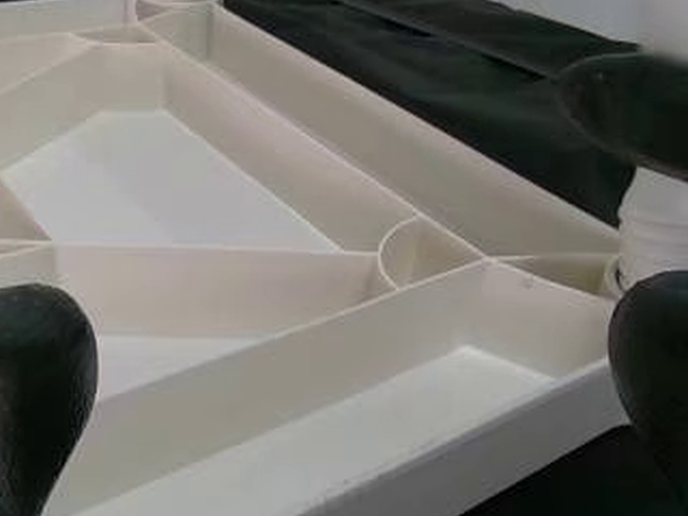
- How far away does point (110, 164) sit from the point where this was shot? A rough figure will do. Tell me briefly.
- It's 14 inches away.
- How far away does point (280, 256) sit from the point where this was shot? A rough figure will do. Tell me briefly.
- It's 11 inches away.
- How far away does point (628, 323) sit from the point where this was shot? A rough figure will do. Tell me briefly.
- It's 4 inches away.
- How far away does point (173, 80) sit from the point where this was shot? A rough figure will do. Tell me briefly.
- It's 16 inches away.
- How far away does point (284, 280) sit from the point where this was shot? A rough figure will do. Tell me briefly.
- It's 11 inches away.
